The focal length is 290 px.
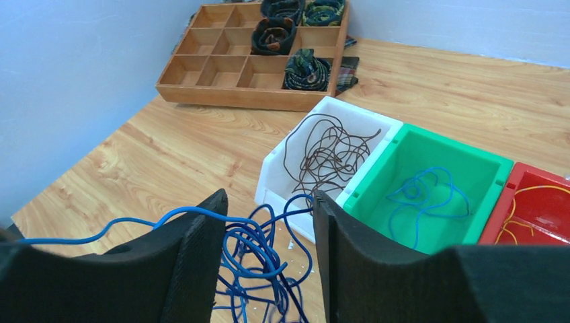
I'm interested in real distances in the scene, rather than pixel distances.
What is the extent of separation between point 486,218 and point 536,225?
111mm

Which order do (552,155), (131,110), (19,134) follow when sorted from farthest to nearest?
(131,110) → (19,134) → (552,155)

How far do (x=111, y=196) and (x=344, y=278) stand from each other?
53.0 cm

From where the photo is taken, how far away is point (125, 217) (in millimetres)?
468

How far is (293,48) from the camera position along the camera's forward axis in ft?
1.815

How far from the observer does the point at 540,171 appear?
0.287 metres

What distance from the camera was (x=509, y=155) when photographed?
15.44 inches

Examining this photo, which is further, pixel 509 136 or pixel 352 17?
pixel 352 17

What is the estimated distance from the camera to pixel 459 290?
0.035 metres

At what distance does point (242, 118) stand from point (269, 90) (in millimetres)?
86

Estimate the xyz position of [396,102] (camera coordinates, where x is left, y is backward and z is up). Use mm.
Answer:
(-197, -499, 99)

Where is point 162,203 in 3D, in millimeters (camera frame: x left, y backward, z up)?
(195, -469, -71)

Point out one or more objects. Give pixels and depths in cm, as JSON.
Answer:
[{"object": "white bin", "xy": [280, 170], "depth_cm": 39.5}, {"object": "wooden divided tray", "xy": [201, 64], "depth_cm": 60.9}, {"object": "red bin", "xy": [501, 215], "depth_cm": 26.9}, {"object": "green bin", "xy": [376, 202], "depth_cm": 37.4}]

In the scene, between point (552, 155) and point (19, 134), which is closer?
point (552, 155)

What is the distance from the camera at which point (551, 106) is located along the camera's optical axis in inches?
16.77

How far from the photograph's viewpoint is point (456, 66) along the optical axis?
1.712ft

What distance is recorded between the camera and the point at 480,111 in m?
0.449

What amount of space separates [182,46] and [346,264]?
2.160 feet
